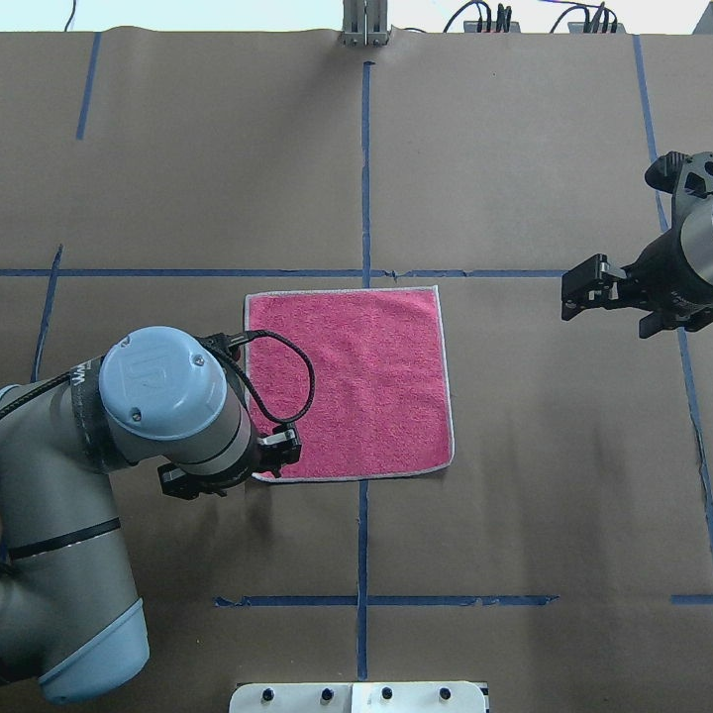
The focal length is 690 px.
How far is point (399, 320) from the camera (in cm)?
87.2
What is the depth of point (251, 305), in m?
0.87
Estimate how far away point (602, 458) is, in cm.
81.7
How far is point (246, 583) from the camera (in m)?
0.76
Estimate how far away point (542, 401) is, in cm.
83.8
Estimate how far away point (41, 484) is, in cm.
47.1
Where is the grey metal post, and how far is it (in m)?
(365, 23), 0.992 m
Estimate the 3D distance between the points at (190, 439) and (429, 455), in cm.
36.9
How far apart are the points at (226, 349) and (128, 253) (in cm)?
33.3
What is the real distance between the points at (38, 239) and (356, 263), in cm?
41.6
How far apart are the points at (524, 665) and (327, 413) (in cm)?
35.1
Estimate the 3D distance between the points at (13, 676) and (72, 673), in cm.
4.5
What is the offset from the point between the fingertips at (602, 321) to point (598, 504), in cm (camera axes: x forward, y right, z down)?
5.9, 1.4, 20.7
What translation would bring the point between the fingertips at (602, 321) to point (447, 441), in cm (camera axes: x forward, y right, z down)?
8.1, -15.7, 13.7
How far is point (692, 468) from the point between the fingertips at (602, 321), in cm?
22.8
